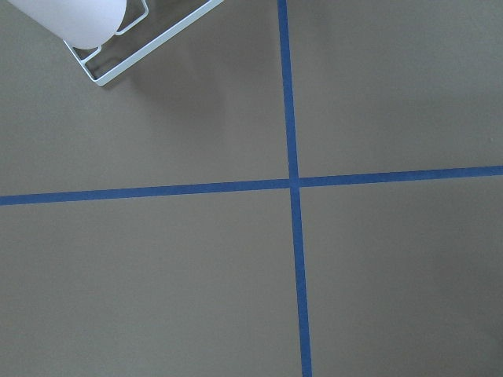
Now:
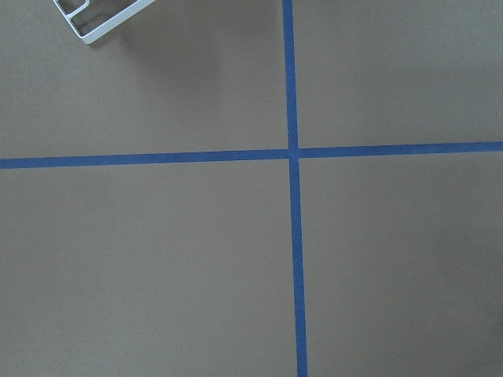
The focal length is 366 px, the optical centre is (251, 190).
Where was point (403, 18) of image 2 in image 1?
[395, 52]
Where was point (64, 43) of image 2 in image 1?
[79, 86]
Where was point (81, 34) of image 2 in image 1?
[94, 78]
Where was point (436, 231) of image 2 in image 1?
[435, 254]
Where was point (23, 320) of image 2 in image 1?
[42, 347]
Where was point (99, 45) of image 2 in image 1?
[111, 87]
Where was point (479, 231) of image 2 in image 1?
[477, 254]
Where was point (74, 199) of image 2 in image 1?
[89, 230]
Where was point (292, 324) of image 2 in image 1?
[298, 348]
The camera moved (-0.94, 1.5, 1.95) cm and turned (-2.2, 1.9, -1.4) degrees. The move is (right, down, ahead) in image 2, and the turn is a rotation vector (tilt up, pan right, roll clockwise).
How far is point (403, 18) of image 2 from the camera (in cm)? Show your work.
In image 1: (395, 52)
Lens distortion: small
Corrected for the turn = (395, 52) rotated by (2.2, -1.9, 1.4) degrees = (387, 41)
Shift in y = 41 − 18 = 23 px
Pixels from centre = 41 − 190 = -149 px
Depth = (focal length × move down − pixels from centre × move ahead) / shift = (366 × 1.5 − (-149) × 1.95) / 23 = (549 − (-290.55)) / 23 = 839.55 / 23 = 36.5 cm
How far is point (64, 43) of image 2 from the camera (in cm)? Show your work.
In image 1: (79, 86)
Lens distortion: small
Corrected for the turn = (79, 86) rotated by (2.2, -1.9, 1.4) degrees = (65, 64)
Shift in y = 64 − 43 = 21 px
Pixels from centre = 64 − 190 = -126 px
Depth = (focal length × move down − pixels from centre × move ahead) / shift = (366 × 1.5 − (-126) × 1.95) / 21 = (549 − (-245.7)) / 21 = 794.7 / 21 = 37.8 cm
